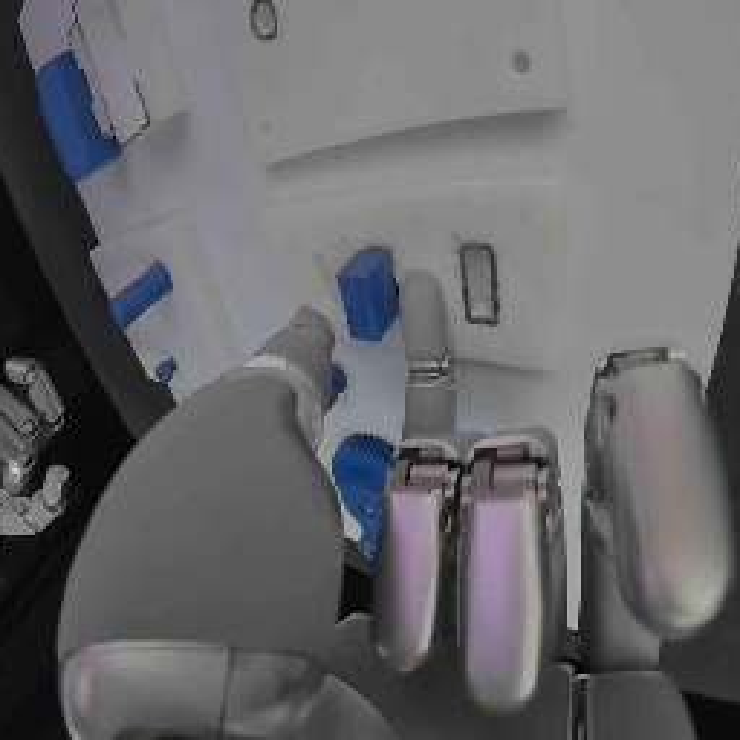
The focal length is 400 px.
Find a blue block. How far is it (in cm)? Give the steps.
Position in the image: (368, 299)
Endpoints: (341, 300), (398, 290)
Size in the image = √((398 − 341)² + (300 − 290)²) = 58 px
True size ≈ 1.9 cm
Depth = focal length × true size / size in the image = 400 × 1.9 / 58 = 13.1 cm
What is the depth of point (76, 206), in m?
0.22
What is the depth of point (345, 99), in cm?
10.4
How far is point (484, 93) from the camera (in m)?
0.09
